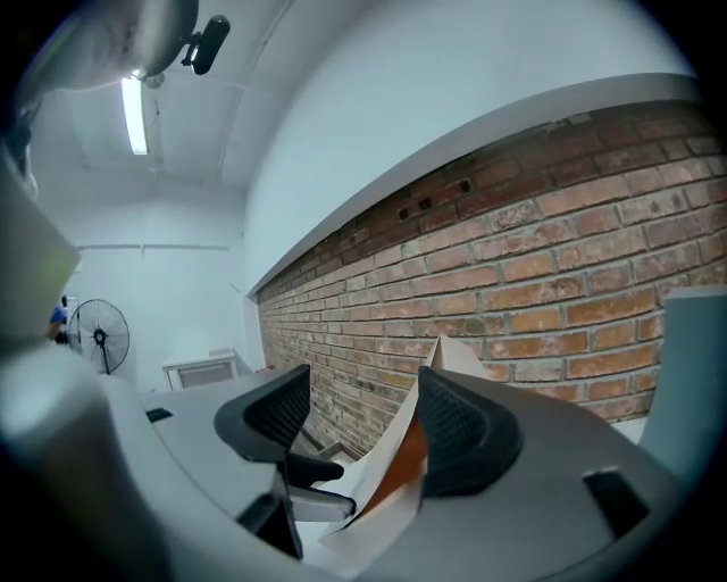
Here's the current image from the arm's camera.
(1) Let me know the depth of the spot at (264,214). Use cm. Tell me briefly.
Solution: About 120.2 centimeters from the camera.
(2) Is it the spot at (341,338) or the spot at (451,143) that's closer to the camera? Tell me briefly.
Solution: That would be the spot at (451,143).
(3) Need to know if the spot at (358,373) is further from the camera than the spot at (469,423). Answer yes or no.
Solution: Yes.
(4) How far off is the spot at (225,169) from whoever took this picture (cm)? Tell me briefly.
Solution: Maybe 171.3 centimeters.
